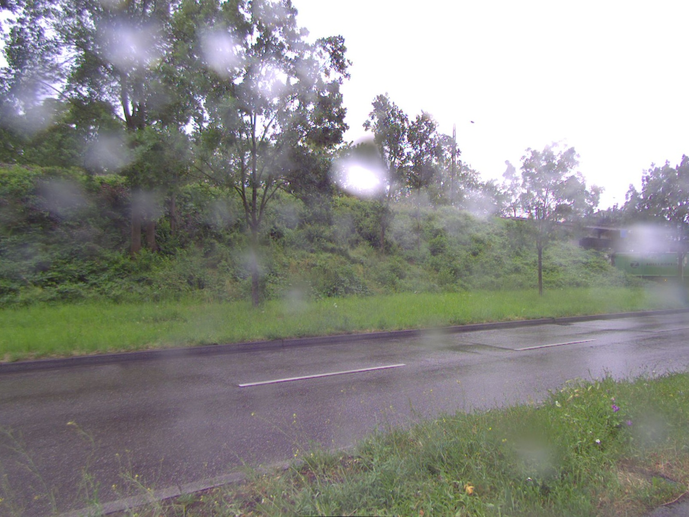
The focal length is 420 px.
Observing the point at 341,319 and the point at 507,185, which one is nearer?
the point at 341,319

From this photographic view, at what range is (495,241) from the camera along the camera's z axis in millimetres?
30005

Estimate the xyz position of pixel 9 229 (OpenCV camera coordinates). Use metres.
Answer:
(-12.60, -1.04, 16.01)

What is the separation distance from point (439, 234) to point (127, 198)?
18783 mm

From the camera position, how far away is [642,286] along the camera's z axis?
2785cm

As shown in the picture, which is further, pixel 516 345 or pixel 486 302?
pixel 486 302

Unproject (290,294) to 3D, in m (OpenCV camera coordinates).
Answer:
(-2.11, 1.33, 16.42)

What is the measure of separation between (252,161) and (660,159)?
93.9ft

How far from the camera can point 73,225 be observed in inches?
685

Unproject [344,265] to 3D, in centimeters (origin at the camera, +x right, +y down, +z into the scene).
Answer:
(2, 30, 1860)

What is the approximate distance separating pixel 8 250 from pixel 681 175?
1426 inches

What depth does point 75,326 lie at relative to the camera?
915cm

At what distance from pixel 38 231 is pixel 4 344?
1084 cm

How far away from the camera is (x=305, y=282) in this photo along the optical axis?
1764 cm

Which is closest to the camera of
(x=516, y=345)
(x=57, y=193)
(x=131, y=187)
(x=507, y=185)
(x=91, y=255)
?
(x=516, y=345)

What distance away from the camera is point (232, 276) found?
17.5 m

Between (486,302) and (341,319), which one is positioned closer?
(341,319)

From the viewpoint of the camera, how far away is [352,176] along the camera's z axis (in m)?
55.0

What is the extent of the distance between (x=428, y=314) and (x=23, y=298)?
1207cm

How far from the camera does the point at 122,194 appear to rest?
20.2 metres

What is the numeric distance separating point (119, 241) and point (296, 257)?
758 cm

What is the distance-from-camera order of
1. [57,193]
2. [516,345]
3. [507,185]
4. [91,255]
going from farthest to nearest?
1. [507,185]
2. [57,193]
3. [91,255]
4. [516,345]

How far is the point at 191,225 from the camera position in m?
20.9
